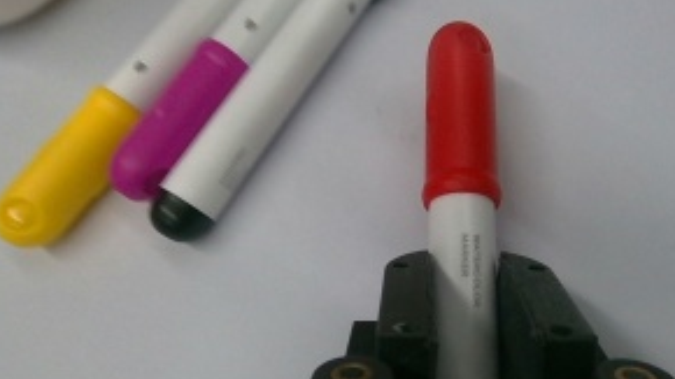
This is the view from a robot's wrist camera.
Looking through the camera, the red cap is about 10cm away.
